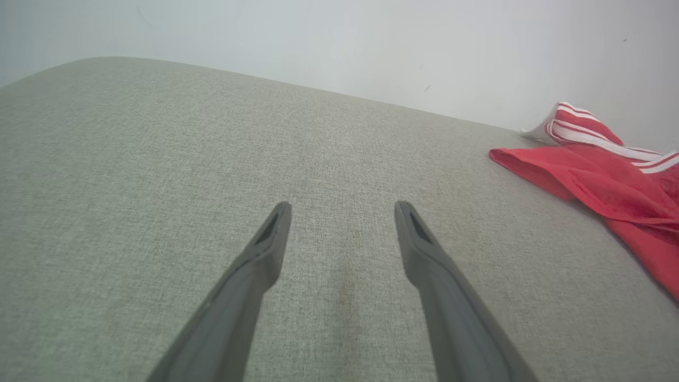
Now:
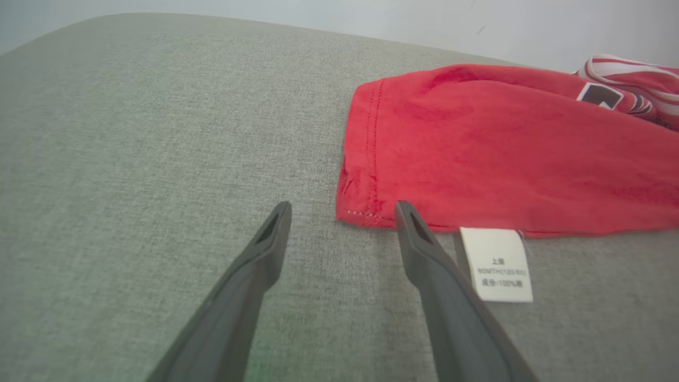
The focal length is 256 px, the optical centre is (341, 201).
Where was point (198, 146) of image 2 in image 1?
[189, 182]
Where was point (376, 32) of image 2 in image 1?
[340, 85]
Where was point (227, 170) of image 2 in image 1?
[212, 201]
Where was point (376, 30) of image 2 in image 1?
[340, 83]
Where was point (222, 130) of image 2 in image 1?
[208, 170]
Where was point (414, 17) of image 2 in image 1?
[371, 75]
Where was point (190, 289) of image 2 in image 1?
[184, 286]
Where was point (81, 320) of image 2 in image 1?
[100, 308]
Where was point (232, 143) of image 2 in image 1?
[216, 181]
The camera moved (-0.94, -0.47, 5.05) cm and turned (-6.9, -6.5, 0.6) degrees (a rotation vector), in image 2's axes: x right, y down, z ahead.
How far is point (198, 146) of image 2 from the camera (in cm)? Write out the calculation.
Match in image 1: (189, 182)
Lens distortion: small
Without the rotation = (189, 182) rotated by (6.9, 6.5, -0.6) degrees = (224, 154)
Disparity in x = 224 - 198 = 26 px
Pixels from centre = 224 - 341 = -117 px
Depth = (focal length × move right - pixels from centre × move ahead) / disparity = (256 × (-0.94) - (-117) × 5.05) / 26 = (-240.64 - (-590.85)) / 26 = 350.21 / 26 = 13.5 cm
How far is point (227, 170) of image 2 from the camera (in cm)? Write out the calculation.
Match in image 1: (212, 201)
Lens distortion: small
Without the rotation = (212, 201) rotated by (6.9, 6.5, -0.6) degrees = (246, 172)
Disparity in x = 246 - 227 = 19 px
Pixels from centre = 246 - 341 = -95 px
Depth = (focal length × move right - pixels from centre × move ahead) / disparity = (256 × (-0.94) - (-95) × 5.05) / 19 = (-240.64 - (-479.75)) / 19 = 239.11 / 19 = 12.6 cm
